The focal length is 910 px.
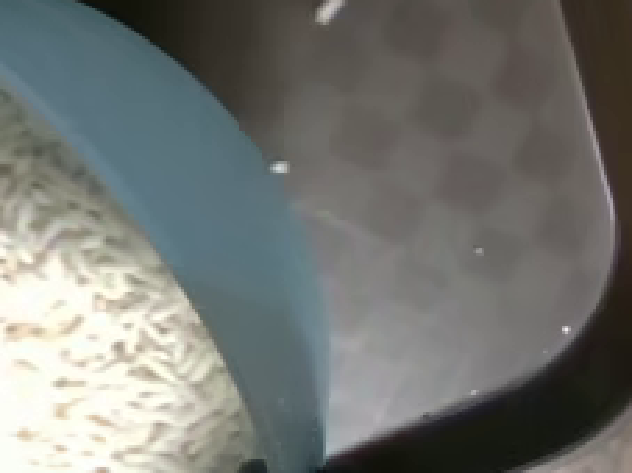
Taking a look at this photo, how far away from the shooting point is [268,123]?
0.18 metres

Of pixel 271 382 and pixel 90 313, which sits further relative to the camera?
pixel 90 313

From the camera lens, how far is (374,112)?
18.2 cm

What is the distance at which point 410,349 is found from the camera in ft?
0.65

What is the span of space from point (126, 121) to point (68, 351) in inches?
1.91

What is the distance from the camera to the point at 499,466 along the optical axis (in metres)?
0.21

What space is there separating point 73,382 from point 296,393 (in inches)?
1.96

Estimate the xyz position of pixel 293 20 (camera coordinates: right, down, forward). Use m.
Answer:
(-0.005, -0.042, 0.174)

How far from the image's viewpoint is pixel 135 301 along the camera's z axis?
0.13 m

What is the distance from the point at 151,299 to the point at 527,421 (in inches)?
4.37

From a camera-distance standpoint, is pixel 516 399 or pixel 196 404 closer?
pixel 196 404

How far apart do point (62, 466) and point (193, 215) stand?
0.205ft

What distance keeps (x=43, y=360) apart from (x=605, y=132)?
121 mm

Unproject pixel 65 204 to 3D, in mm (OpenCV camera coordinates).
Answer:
(-34, -4, 123)

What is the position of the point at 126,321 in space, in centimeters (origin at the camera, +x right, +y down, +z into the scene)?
(-2.7, 1.2, 12.9)

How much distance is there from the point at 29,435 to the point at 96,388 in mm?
14

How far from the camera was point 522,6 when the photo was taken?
0.18 meters

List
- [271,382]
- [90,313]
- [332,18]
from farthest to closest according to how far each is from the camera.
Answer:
1. [332,18]
2. [90,313]
3. [271,382]

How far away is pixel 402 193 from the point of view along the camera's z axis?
0.19 metres

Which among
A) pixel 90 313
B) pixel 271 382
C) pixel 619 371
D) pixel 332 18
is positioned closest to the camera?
pixel 271 382

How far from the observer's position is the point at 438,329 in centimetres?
19.9

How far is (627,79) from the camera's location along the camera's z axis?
182 mm
